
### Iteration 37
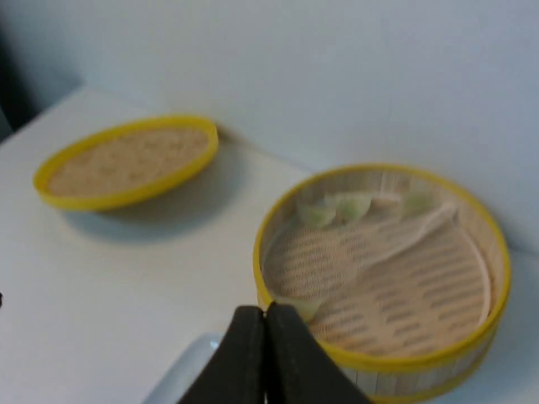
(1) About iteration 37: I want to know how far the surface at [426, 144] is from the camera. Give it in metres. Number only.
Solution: 0.592

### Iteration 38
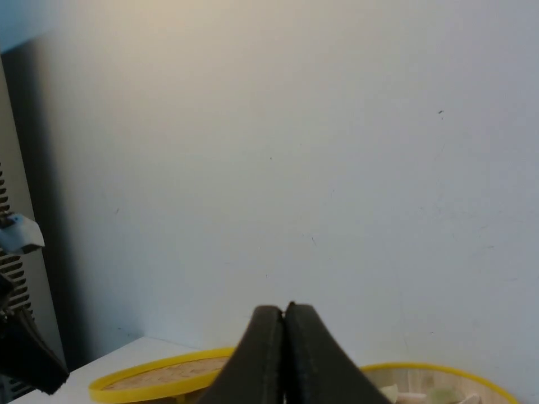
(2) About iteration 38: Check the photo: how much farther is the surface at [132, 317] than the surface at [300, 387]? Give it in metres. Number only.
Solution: 0.983
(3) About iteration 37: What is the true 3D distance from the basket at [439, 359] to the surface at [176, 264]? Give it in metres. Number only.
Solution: 0.310
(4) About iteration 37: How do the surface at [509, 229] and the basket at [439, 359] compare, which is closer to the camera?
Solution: basket at [439, 359]
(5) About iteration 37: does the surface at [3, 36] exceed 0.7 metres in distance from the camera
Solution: Yes
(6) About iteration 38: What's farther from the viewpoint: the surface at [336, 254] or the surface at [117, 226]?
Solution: surface at [117, 226]
